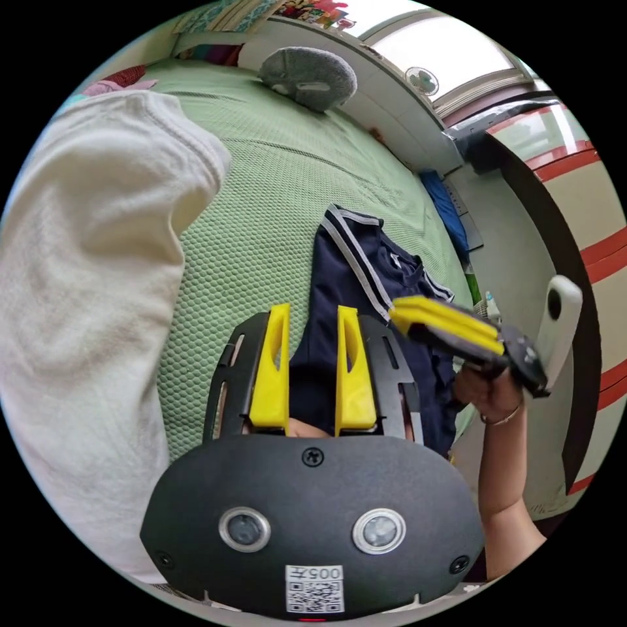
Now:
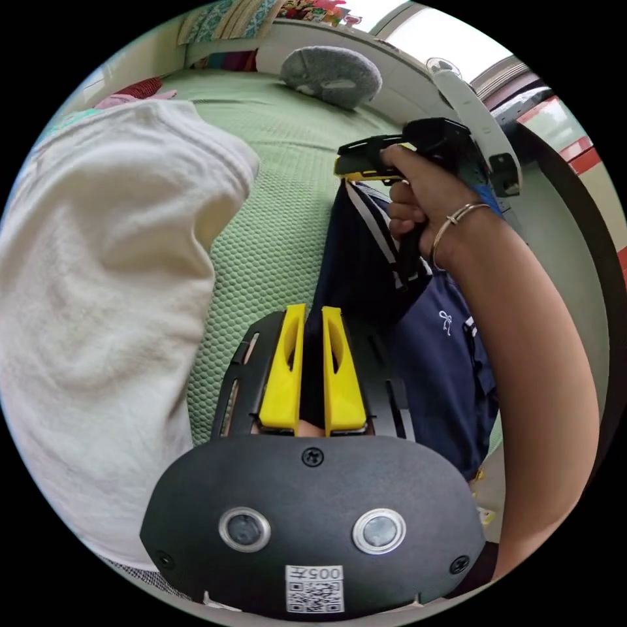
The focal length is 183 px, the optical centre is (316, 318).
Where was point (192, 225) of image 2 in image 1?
[170, 213]
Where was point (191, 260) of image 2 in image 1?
[165, 247]
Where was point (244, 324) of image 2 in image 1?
[208, 317]
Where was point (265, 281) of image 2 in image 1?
[228, 274]
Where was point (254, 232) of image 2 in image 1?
[218, 227]
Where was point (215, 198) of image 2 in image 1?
[192, 190]
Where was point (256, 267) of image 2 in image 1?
[219, 261]
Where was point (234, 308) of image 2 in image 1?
[198, 301]
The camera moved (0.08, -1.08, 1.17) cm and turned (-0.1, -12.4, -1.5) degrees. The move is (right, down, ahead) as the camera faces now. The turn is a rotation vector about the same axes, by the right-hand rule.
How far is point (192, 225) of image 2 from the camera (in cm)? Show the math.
Match in image 1: (170, 213)
Lens distortion: too large to triangulate
Depth by eye ≈ 6.2 cm
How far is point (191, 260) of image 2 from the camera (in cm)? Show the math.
Match in image 1: (165, 247)
Lens distortion: too large to triangulate
Depth by eye ≈ 7.2 cm
